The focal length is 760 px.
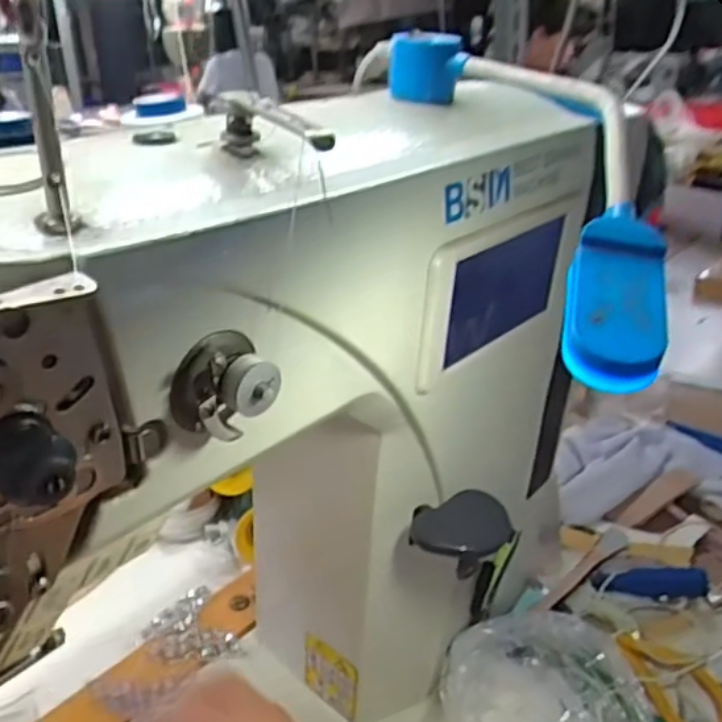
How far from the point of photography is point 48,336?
0.746 feet

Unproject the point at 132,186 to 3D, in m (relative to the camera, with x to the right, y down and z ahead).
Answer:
(-0.081, -0.062, 0.270)

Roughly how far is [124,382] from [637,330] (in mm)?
162

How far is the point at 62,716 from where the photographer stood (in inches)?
20.92

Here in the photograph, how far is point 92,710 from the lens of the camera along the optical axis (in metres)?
0.535

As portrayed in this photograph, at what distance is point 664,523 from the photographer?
0.735m

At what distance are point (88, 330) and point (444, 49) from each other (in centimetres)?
25.3

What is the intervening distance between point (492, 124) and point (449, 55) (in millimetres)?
41

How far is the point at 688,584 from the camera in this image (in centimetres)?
63.5

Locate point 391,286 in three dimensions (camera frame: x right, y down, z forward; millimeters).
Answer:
(14, -34, 345)

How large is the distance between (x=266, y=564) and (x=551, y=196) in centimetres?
32.3

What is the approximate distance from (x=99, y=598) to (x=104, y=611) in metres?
0.016

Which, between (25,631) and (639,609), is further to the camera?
(639,609)

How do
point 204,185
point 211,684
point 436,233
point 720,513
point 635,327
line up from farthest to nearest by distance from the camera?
point 720,513, point 211,684, point 436,233, point 204,185, point 635,327

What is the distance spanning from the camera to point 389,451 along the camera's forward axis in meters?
0.422

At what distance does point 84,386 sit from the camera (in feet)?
0.799

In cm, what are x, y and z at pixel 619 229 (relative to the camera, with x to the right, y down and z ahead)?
(8.1, -4.1, 23.9)

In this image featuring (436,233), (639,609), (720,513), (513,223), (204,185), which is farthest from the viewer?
(720,513)

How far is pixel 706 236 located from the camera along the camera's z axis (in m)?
1.762

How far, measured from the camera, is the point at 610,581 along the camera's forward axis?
0.641 metres

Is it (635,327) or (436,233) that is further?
(436,233)

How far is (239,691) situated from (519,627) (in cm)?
19.5

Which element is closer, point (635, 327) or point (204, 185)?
point (635, 327)
